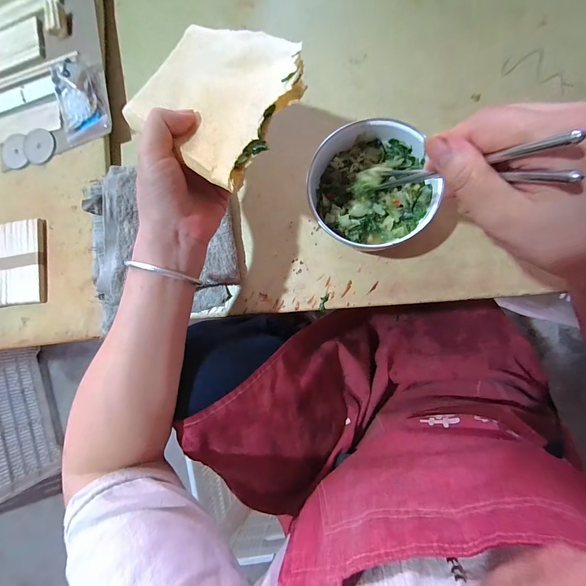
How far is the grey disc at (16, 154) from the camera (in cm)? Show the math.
Endpoints: (15, 134), (15, 170)
Physical span ≈ 5.6 cm
Apparent span = 170 − 134 = 36 px
Focal length ≈ 290 px
Depth = focal length × physical span ÷ apparent span = 290 × 5.6 ÷ 36 = 45.1 cm
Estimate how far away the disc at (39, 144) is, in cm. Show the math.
Endpoints: (39, 128), (39, 164)
Physical span ≈ 5.6 cm
Apparent span = 164 − 128 = 36 px
Depth = focal length × physical span ÷ apparent span = 290 × 5.6 ÷ 36 = 45.1 cm
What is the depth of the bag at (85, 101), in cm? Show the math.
Endpoints: (68, 57), (87, 140)
Physical span ≈ 12.4 cm
Apparent span = √((87 − 68)² + (140 − 57)²) = 85 px
Depth = focal length × physical span ÷ apparent span = 290 × 12.4 ÷ 85 = 42.3 cm
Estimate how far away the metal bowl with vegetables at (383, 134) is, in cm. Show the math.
Endpoints: (306, 185), (443, 185)
Physical span ≈ 16.1 cm
Apparent span = 443 − 306 = 137 px
Depth = focal length × physical span ÷ apparent span = 290 × 16.1 ÷ 137 = 34.1 cm
